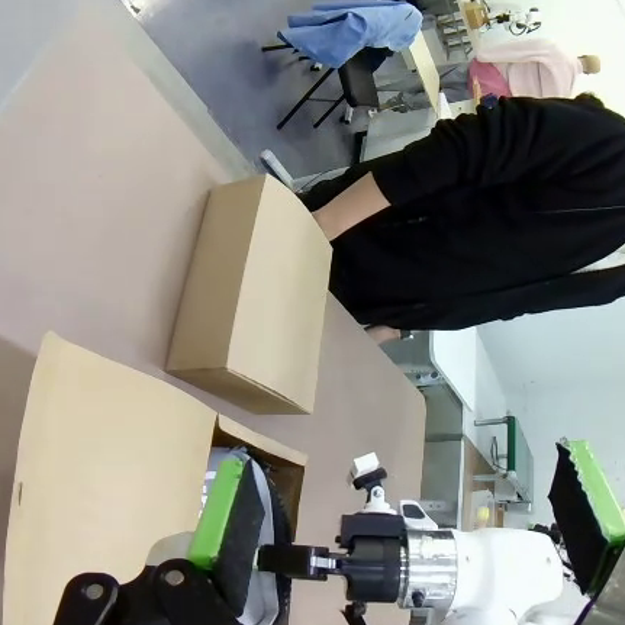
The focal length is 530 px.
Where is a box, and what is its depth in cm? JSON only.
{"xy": [245, 342], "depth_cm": 53.2}
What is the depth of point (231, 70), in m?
2.141
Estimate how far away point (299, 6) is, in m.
2.720
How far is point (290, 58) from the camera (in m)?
2.634
